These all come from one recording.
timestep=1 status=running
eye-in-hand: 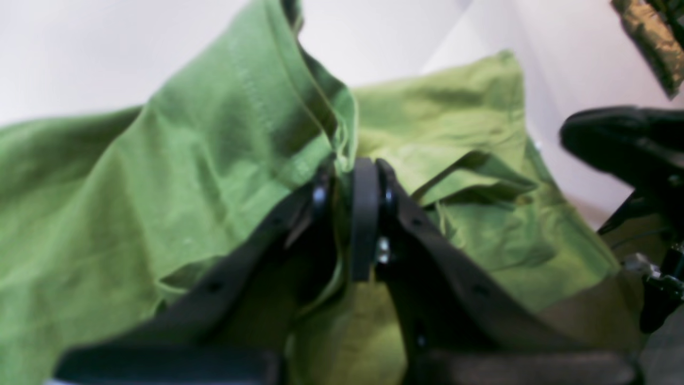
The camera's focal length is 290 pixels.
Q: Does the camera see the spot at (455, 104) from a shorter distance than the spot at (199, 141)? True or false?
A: false
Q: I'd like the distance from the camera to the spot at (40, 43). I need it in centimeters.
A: 15.0 cm
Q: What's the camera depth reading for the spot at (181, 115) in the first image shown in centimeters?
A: 14.6 cm
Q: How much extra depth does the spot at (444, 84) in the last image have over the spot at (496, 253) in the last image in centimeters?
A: 3.5 cm
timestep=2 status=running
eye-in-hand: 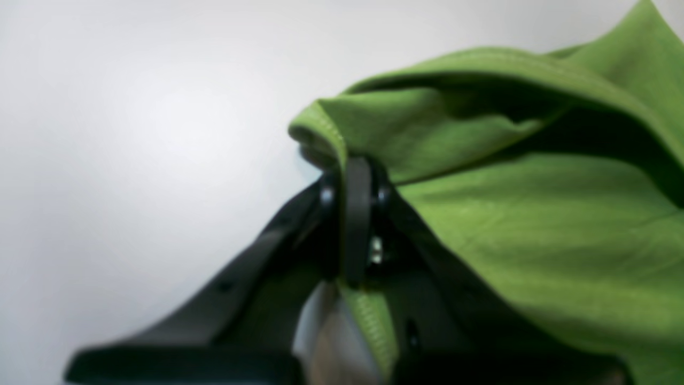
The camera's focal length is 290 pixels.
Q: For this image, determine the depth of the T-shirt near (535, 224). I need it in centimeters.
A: 12.5 cm
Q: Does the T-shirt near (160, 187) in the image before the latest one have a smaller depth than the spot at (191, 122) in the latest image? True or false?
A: false
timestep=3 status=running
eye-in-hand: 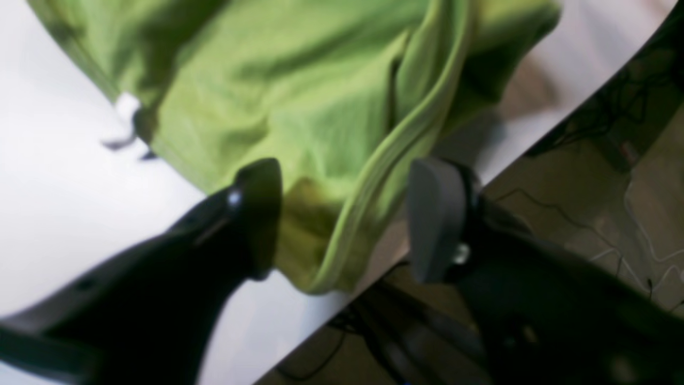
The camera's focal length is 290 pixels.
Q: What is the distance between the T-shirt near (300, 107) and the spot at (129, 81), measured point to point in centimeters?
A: 8.4 cm
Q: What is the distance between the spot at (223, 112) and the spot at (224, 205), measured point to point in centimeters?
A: 8.3 cm
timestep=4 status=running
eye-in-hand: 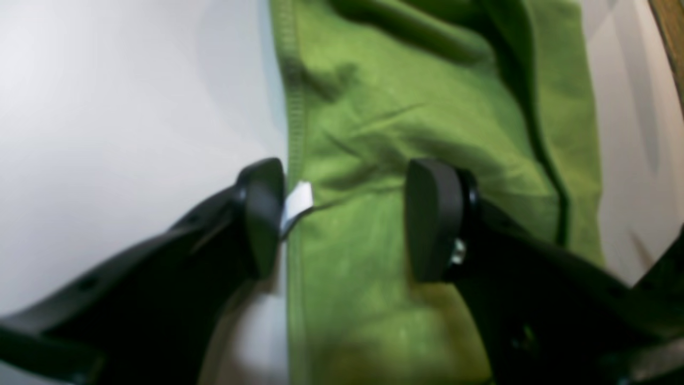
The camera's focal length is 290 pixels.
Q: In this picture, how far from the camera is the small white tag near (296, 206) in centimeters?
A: 10.9 cm
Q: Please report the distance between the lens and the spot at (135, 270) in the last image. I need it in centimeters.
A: 5.4 cm
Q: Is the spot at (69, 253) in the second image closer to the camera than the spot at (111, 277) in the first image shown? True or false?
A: true
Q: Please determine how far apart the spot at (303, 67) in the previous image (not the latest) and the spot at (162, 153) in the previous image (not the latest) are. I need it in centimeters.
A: 8.1 cm
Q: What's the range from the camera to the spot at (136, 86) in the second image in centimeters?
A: 12.1 cm
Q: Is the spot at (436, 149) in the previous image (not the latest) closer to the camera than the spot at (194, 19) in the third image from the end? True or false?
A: false
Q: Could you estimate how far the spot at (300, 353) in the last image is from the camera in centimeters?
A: 11.0 cm
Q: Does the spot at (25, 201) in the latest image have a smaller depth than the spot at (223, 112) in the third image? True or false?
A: true
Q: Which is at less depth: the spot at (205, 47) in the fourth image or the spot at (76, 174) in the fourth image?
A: the spot at (76, 174) in the fourth image
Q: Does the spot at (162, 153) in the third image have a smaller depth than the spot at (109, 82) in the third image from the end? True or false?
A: false
